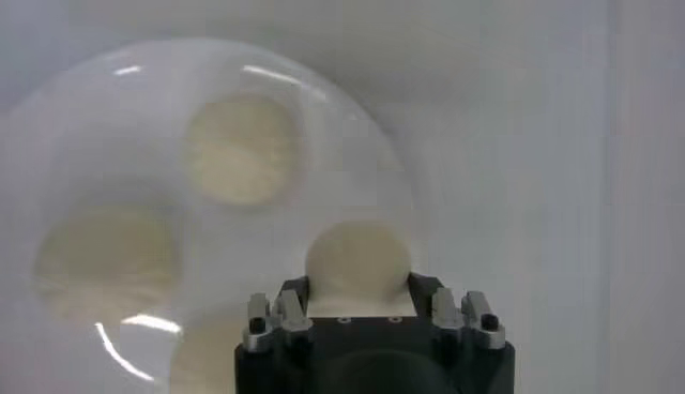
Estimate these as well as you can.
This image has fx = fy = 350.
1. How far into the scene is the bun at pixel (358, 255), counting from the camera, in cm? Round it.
Looks like 22 cm.
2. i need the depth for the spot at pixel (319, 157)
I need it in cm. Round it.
Maybe 29 cm.
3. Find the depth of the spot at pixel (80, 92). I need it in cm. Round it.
It's 23 cm away.
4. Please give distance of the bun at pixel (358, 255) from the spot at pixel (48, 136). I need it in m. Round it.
I get 0.22 m.
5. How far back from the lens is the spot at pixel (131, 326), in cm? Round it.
Roughly 26 cm.
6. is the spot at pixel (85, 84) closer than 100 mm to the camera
no
